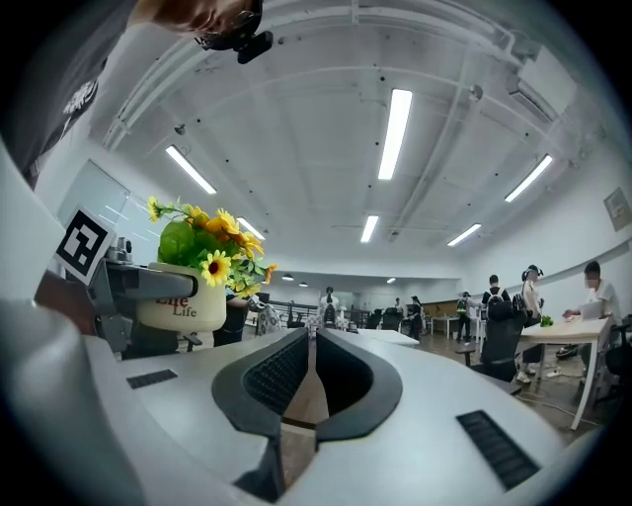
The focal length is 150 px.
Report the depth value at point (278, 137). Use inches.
84.0 in

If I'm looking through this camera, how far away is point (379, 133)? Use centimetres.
184.9 cm

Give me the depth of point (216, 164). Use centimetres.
258.2 cm

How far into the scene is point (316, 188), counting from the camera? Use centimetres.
322.3 cm

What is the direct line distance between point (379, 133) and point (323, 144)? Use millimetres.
934 mm

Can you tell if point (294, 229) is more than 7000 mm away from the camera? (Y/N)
N

